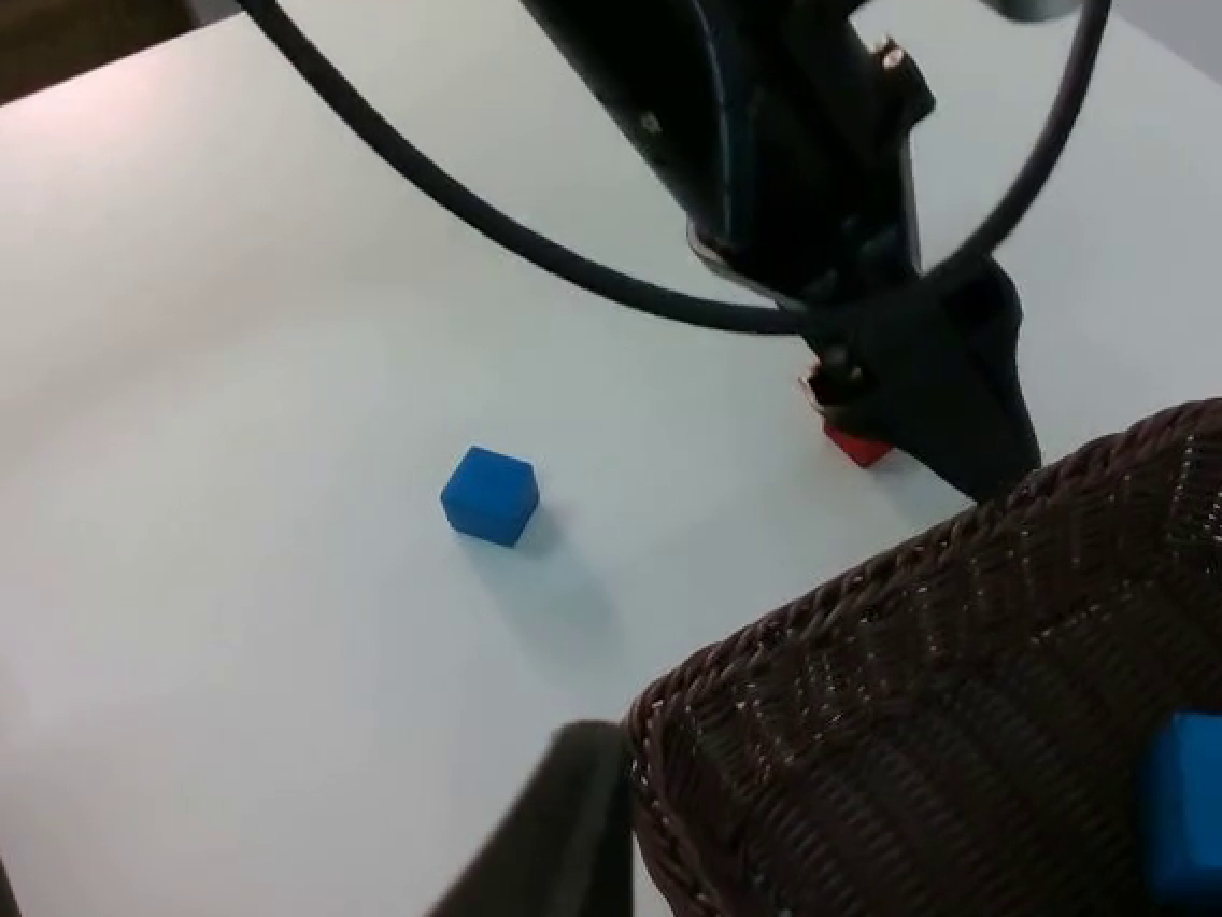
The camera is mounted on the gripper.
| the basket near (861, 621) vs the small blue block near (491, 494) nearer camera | basket |
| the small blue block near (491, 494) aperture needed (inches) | 1.5 |
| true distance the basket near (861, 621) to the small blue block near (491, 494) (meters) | 0.169 |
